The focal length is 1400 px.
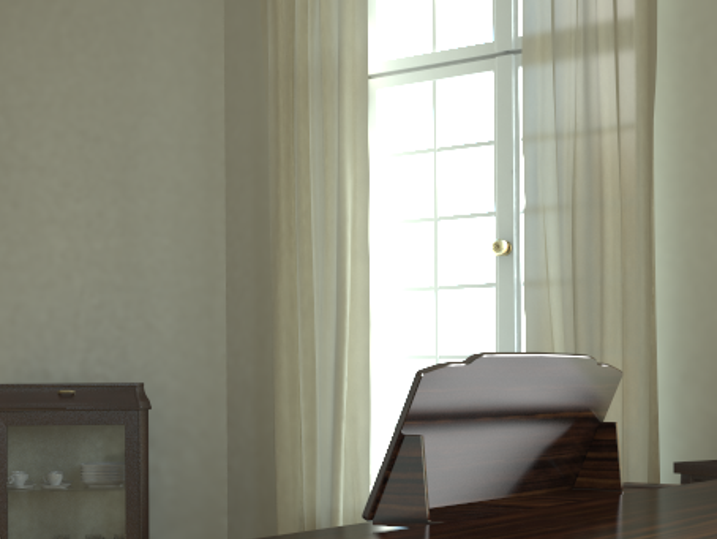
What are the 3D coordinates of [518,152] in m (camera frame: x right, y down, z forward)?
(0.64, -0.47, 5.69)

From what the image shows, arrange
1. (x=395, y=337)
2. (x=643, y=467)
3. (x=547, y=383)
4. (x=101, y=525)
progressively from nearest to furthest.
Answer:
(x=547, y=383) → (x=643, y=467) → (x=101, y=525) → (x=395, y=337)

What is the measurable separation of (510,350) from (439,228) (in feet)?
2.05

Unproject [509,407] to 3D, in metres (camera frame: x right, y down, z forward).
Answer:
(0.26, 0.24, 2.46)

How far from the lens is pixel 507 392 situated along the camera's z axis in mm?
2436

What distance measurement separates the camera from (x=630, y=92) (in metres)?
4.90

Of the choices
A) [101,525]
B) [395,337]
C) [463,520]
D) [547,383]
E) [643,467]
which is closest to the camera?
[463,520]

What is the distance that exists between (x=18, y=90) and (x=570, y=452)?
4033mm

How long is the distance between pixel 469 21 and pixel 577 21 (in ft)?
3.01

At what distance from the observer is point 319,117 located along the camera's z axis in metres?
5.70

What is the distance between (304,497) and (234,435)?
585 mm

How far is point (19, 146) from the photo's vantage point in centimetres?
609

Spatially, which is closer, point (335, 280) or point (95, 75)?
point (335, 280)

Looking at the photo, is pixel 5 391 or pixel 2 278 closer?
pixel 5 391

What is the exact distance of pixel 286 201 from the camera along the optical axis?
576 centimetres

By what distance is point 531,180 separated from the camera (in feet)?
16.7

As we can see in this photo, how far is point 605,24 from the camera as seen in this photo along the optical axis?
16.3ft

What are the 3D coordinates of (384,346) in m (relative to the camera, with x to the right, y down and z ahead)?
(0.11, 0.34, 6.04)

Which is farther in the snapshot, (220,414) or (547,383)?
(220,414)

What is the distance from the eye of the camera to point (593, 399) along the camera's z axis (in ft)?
8.89

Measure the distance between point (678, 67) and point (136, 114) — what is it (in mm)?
2404

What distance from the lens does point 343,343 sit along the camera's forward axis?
5.45 metres

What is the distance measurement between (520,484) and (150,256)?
3754 millimetres
